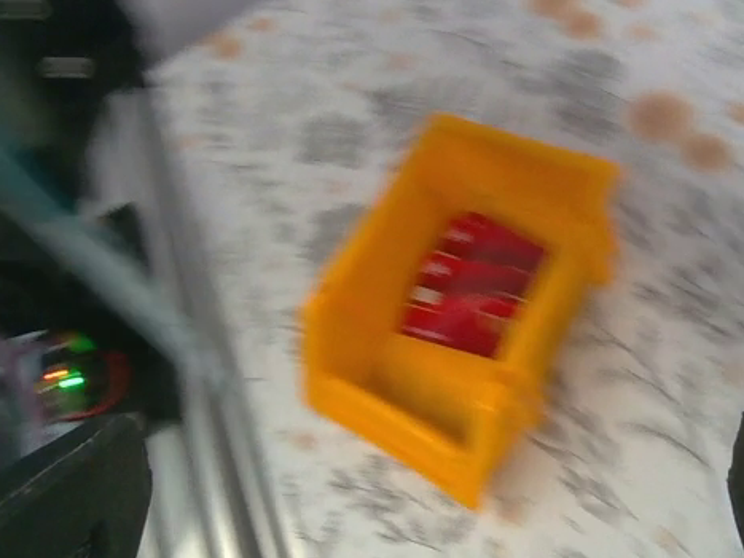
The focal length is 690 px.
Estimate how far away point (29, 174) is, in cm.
15.0
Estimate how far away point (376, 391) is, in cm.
40.5
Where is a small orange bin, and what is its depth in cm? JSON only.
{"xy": [440, 400], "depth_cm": 38.3}
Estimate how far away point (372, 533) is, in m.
0.367
